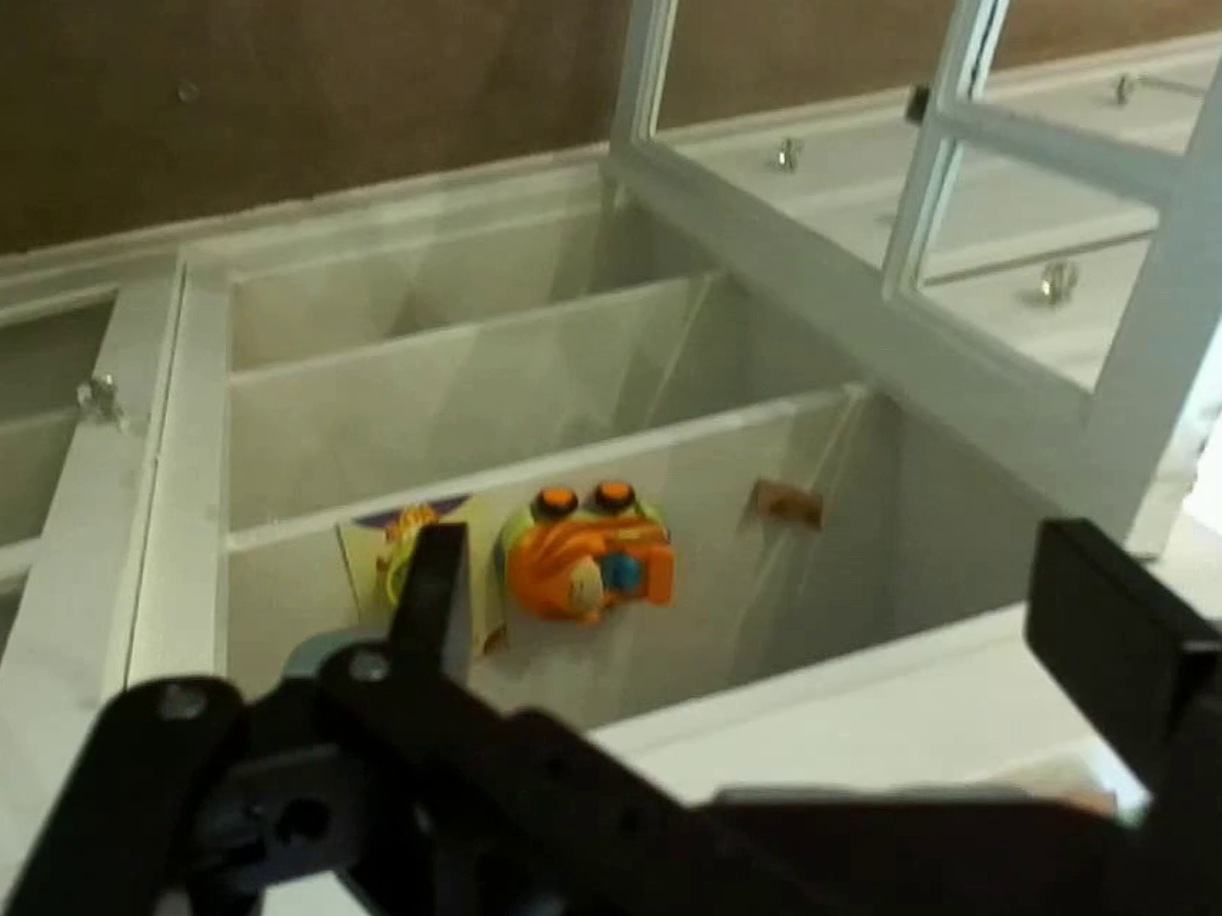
Q: Am I right that the orange toy is wider than 10 centimetres? Return a boolean.
A: False
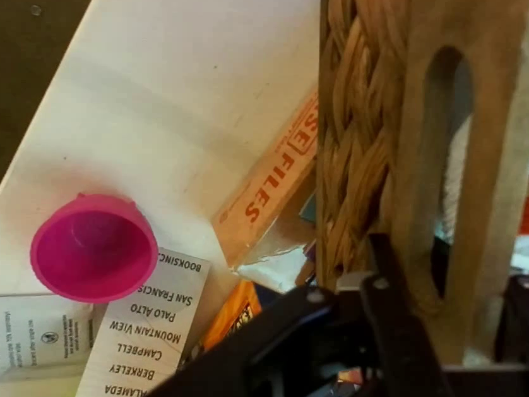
Q: Am I right that the pink cup is wider than 2.6 centimetres? Return a boolean.
A: True
